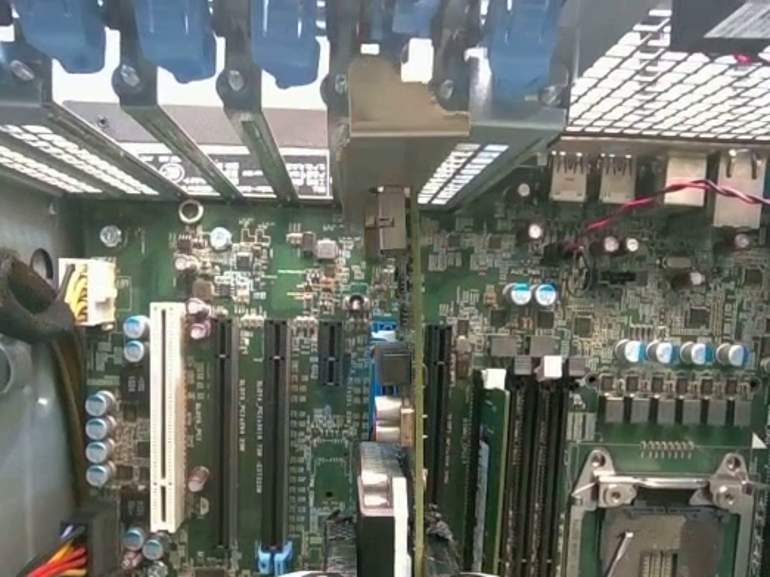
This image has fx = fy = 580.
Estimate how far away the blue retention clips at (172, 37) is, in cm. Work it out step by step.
Real span ≈ 1.2 cm
Edges: (141, 43), (212, 31)
Apparent span = √((212 − 141)² + (43 − 31)²) = 72 px
Depth = focal length × real span ÷ apparent span = 580 × 1.2 ÷ 72 = 9.7 cm
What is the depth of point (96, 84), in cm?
11.3
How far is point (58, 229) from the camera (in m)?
0.21
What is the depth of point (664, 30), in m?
0.11
